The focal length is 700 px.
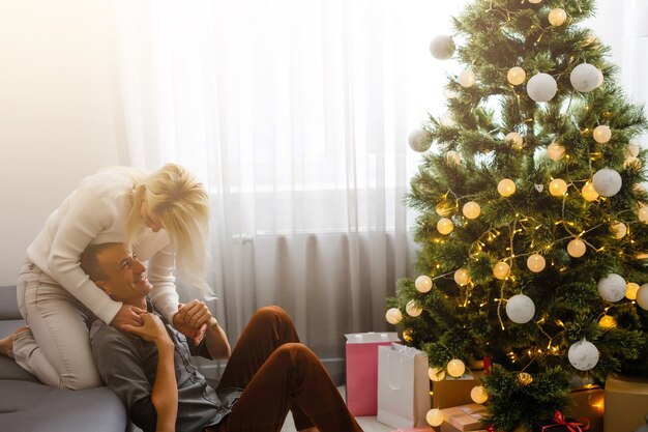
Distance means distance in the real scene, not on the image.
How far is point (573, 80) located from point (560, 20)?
196mm

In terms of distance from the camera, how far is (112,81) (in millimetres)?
2777

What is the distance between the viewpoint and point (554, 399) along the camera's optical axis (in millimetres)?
2189

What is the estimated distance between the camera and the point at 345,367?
306cm

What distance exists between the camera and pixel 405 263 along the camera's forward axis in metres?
3.04

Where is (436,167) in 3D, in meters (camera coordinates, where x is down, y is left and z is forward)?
(-0.16, -0.37, 2.34)

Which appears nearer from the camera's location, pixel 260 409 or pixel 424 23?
pixel 260 409

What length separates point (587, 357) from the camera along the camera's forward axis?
2057mm

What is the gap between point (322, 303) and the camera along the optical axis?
3049mm

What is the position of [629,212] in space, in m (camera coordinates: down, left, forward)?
(-0.01, -0.98, 2.26)

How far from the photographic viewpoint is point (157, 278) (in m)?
2.13

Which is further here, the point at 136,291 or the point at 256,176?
the point at 256,176

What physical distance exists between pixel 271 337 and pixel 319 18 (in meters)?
1.35

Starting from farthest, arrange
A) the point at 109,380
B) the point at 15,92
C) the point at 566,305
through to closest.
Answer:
1. the point at 15,92
2. the point at 566,305
3. the point at 109,380

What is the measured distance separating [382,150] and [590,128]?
0.98 metres

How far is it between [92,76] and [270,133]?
0.74 meters

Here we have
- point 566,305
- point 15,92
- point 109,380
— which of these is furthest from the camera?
point 15,92

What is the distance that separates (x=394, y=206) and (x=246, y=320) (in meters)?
0.80

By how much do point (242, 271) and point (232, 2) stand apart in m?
1.10

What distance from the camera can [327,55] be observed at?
287 centimetres

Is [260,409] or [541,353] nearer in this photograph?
[260,409]

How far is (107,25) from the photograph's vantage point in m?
2.76

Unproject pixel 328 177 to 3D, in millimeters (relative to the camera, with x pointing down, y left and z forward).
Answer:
(-163, -20, 2979)
